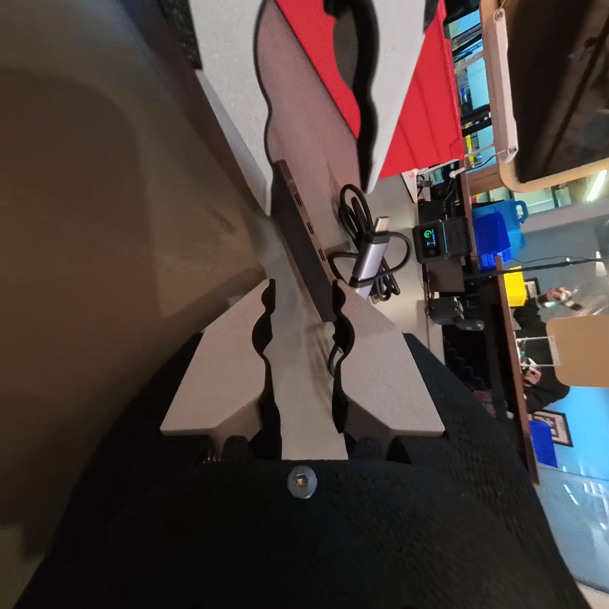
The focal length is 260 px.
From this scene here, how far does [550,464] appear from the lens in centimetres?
139.2

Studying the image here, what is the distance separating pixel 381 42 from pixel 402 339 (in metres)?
0.110

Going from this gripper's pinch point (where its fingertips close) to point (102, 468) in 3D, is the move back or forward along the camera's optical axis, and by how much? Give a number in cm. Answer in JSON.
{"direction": "back", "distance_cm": 9.7}

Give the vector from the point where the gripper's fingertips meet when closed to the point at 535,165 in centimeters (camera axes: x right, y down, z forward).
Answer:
(39.5, -22.3, 28.3)

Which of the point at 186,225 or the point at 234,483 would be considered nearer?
the point at 234,483

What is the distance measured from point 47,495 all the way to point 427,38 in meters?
0.345

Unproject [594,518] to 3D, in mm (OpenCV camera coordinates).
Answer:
(2833, 2084, 2493)

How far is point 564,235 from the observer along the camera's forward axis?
122.12 inches

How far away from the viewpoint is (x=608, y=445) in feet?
8.340

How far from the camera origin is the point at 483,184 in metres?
2.516

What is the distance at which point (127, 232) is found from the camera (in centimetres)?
9.9

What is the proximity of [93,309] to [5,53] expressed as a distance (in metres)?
0.080

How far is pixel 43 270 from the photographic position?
0.079 metres

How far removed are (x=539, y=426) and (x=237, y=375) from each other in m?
2.081

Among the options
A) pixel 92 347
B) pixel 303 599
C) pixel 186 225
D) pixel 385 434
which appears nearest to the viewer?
pixel 303 599

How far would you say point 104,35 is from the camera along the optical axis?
10.0 cm

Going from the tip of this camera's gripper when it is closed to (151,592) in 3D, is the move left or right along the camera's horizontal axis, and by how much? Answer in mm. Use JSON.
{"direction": "left", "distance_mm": 22}

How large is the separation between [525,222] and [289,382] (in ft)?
14.165

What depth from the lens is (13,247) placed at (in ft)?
0.243

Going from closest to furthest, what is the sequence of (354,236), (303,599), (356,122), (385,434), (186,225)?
(303,599), (385,434), (186,225), (354,236), (356,122)

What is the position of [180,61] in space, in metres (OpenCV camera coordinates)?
(-0.061, -0.120, 0.126)

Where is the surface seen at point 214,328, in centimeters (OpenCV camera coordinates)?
(-3.4, 0.9, 9.7)

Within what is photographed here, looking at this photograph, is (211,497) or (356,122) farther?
(356,122)

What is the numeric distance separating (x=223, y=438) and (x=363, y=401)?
0.038 meters

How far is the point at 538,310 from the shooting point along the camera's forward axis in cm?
210.0

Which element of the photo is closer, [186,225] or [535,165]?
[186,225]

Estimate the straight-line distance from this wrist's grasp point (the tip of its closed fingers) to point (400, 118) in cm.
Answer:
24.0
